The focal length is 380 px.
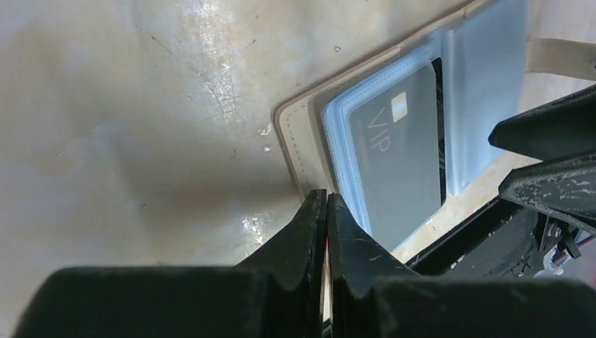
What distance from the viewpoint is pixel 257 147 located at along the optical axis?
131 millimetres

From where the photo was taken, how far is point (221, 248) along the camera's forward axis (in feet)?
0.457

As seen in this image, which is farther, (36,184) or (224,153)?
(224,153)

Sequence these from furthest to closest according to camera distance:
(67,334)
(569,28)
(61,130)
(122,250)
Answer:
(569,28)
(122,250)
(61,130)
(67,334)

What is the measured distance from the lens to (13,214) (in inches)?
3.87

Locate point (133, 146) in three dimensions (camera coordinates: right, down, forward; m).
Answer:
(-0.045, -0.006, 0.108)

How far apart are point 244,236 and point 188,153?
0.134ft

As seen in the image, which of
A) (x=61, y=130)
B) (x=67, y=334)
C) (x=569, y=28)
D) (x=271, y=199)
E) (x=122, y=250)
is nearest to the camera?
(x=67, y=334)

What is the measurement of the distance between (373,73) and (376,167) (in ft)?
0.127

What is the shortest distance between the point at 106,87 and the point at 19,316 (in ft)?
0.218

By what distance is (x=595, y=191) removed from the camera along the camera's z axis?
0.132 metres

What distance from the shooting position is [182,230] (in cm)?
12.8

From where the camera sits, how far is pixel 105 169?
0.348ft

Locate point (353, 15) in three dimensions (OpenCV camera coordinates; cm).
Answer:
(2.0, -5.5, 13.3)

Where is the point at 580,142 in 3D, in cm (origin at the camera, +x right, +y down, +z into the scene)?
(12.4, -1.2, 15.7)

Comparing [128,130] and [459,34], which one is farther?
[459,34]

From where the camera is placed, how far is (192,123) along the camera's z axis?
115mm

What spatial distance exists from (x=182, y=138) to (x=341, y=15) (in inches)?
2.70

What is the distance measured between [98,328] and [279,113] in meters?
0.104

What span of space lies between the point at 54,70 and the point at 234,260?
85 mm

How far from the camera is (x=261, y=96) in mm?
125

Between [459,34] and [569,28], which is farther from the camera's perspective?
[569,28]

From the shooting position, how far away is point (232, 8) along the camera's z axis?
10.8 centimetres
